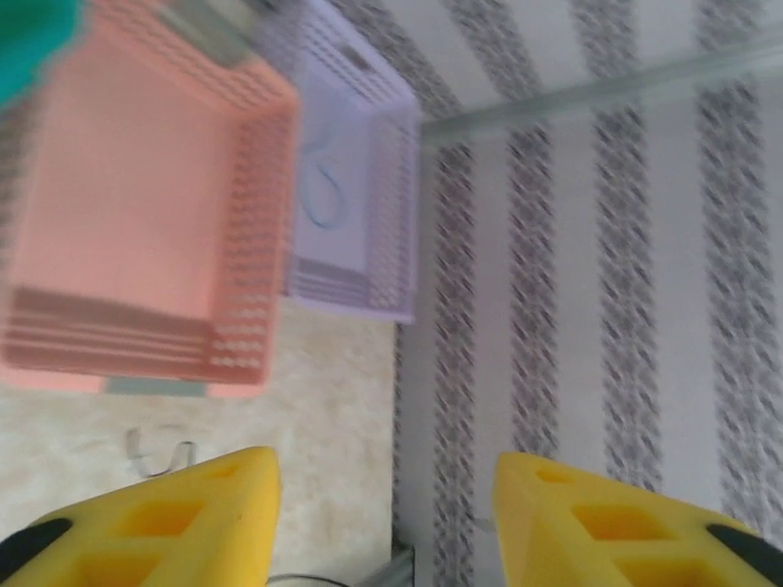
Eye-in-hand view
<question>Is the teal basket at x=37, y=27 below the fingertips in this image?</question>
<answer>No</answer>
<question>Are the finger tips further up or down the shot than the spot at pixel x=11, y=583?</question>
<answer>Up</answer>
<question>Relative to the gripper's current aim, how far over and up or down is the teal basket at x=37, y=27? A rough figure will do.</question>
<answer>Left by 19 cm and up by 9 cm</answer>
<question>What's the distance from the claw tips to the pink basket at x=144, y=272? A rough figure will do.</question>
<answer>About 38 cm</answer>
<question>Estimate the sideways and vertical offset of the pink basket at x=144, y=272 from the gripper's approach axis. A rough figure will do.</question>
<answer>Left by 21 cm and down by 9 cm</answer>
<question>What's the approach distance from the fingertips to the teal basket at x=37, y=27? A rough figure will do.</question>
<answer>About 22 cm</answer>
